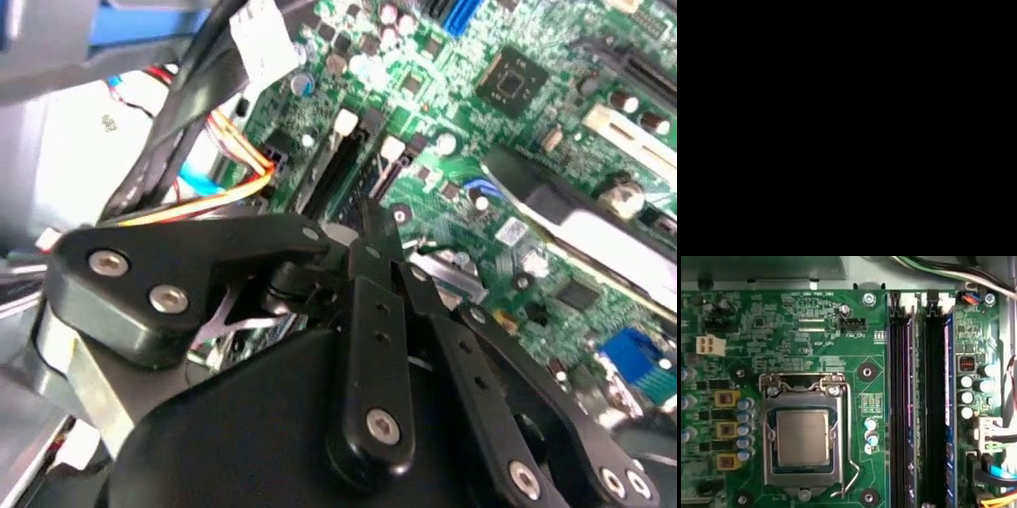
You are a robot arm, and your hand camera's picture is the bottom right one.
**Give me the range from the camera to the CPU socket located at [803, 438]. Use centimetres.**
19.2 cm.

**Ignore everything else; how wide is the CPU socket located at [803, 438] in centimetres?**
5.0 cm.

